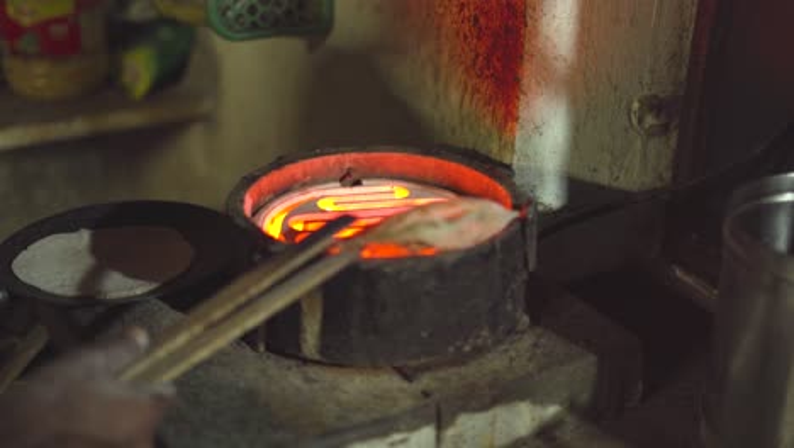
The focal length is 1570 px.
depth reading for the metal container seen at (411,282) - 1.00 m.
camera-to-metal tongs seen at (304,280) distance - 0.94 m.
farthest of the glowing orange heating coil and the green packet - The green packet.
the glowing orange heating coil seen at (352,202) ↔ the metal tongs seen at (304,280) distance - 0.21 m.
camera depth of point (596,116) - 1.21 m.
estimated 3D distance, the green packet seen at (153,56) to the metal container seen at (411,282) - 0.71 m.
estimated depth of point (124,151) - 1.72 m.
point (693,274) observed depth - 1.25 m.
